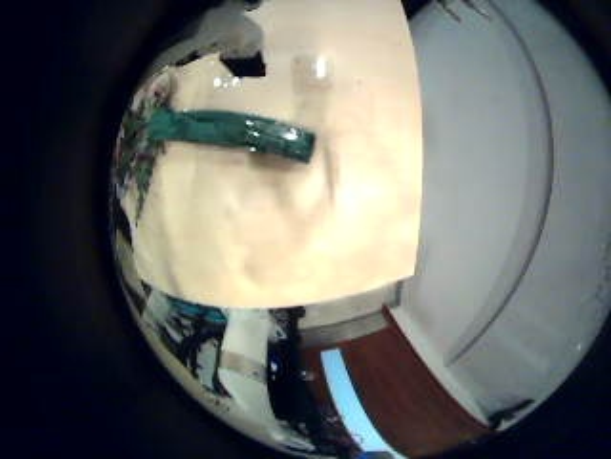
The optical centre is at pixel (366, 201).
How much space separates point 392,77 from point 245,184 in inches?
9.77

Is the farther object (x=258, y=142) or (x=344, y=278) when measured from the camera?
(x=344, y=278)

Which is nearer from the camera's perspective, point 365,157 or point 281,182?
point 281,182

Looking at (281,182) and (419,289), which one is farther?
(419,289)

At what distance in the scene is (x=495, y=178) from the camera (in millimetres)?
428

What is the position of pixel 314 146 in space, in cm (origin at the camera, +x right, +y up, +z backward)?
(-5.7, 6.0, -14.3)

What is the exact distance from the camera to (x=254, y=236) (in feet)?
0.511

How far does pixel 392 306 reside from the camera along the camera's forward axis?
1.326 m

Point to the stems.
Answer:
(239,131)

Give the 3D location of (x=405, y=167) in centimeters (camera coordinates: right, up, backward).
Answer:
(5.8, 5.2, -20.8)

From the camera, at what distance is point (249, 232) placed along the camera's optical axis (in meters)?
0.152

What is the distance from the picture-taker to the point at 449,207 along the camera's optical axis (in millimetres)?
677

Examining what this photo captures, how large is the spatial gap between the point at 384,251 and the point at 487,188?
532 millimetres

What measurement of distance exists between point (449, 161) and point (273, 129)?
2.410 ft

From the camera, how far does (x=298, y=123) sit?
147mm

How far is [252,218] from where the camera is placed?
15.1 cm

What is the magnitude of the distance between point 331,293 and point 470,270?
68.9 cm

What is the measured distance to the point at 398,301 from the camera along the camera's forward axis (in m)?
1.355
